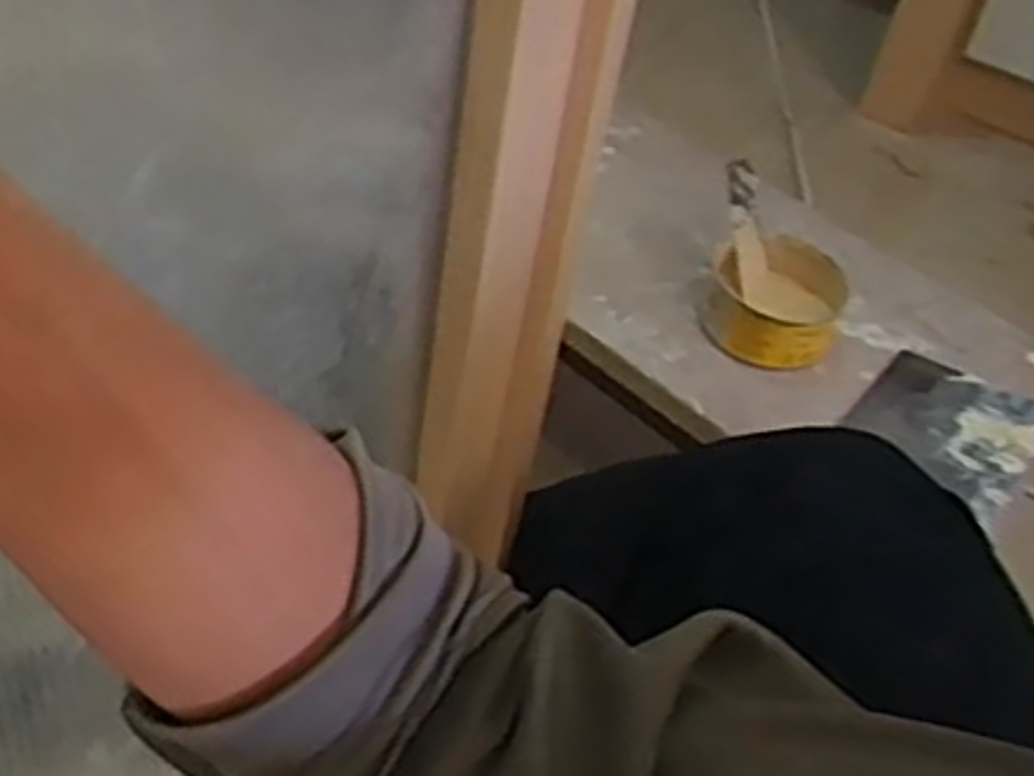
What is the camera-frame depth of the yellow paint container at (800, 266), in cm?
86.5
